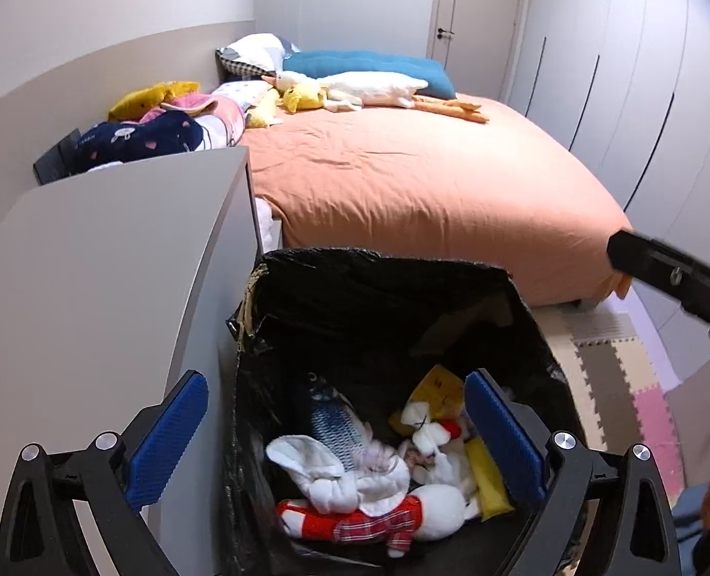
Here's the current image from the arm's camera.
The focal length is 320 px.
If you stretched a string from the yellow plush at (303, 97) straight to the white goose toy at (366, 86), how long would it be? Tell me briefly.
Just about 13.1 inches.

What's the distance to the white goose toy at (366, 86) from the camera position? Tell me briefly.
About 52.4 inches.

depth of the yellow plush at (303, 97)
Tell me briefly.
Estimated at 48.7 inches.

Of the grey cabinet at (105, 253) and the red checked outfit at (372, 524), which one is farther from the camera? Tell me briefly.
The farther one is the red checked outfit.

Which is more close to camera, the bed at (418, 171) or the blue patterned fish at (336, 422)? Tell me briefly.
It's the blue patterned fish.

the camera and the white cloth toy at (330, 473) less than 8.9 inches apart? Return a boolean.
false

Say how far the bin at (378, 294) is from the grey cabinet at (105, 253). Tell me briefly.
About 12.0 inches, straight-line.

How far from the camera would you say the spot at (234, 489) is? Tell me briefly.
Somewhere near 7.5 inches.

